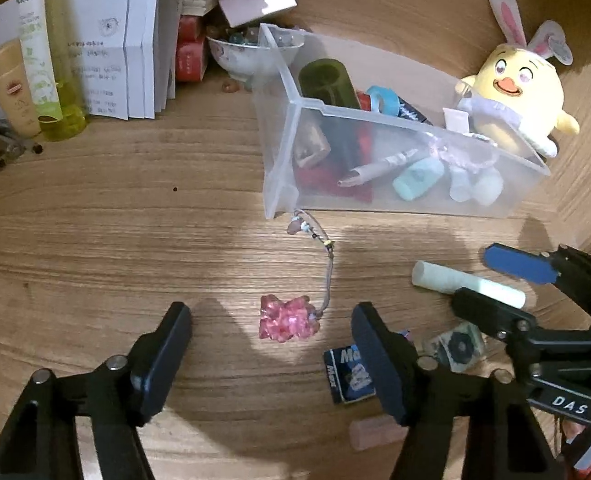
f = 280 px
Let me know the depth of pixel [409, 211]. (in inches) Round it. -> About 8 inches.
Let me know the depth of the blue packet @ [350, 373]. (in inches) Round it. -> About 5 inches.
Let me know the depth of the small sachet @ [457, 346]. (in inches) Round it. -> About 5 inches.
Let me know the depth of the pink stick @ [377, 433]. (in inches) Round it. -> About 4 inches.
Let me know the depth of the bowl @ [244, 53]. (in inches) Round it. -> About 9 inches.
